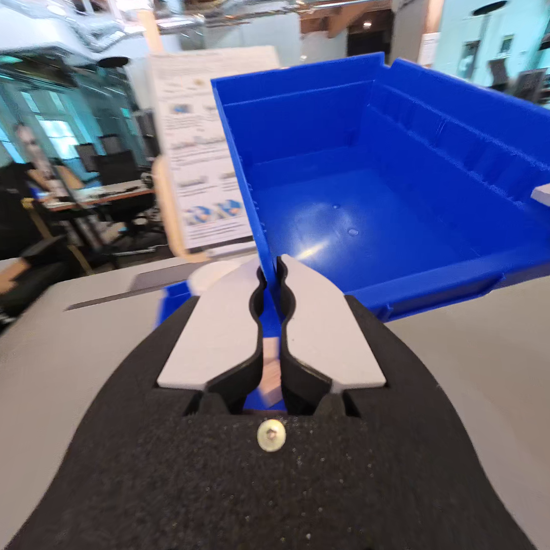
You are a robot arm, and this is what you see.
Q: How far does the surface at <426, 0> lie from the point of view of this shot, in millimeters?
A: ~4006 mm
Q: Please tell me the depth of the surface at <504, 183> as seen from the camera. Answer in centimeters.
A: ~18.2 cm
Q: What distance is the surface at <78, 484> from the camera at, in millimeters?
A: ~45 mm
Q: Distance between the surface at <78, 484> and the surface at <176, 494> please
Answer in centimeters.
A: ~2.1 cm
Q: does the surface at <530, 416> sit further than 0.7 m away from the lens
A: no
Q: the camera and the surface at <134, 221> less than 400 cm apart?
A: yes
